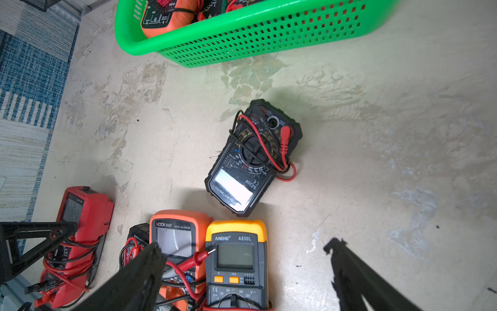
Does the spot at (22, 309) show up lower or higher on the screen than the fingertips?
Lower.
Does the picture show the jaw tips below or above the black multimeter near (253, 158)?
Below.
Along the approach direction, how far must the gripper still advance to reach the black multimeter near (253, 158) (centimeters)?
11 cm.
